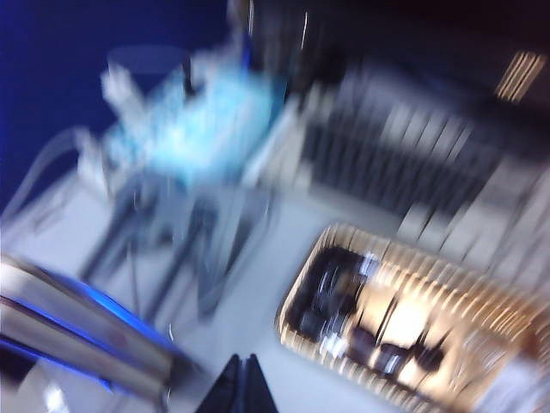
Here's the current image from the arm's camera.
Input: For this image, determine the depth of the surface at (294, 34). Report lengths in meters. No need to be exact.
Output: 0.53 m or so.
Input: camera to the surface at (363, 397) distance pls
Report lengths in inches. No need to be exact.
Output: Depth: 15 in.
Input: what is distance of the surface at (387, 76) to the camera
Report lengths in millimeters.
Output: The depth is 537 mm.
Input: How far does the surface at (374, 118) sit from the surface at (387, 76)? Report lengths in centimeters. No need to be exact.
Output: Close to 8 cm.
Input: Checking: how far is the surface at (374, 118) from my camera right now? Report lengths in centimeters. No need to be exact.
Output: Somewhere near 50 cm.
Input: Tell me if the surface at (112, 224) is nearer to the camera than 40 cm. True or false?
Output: False.
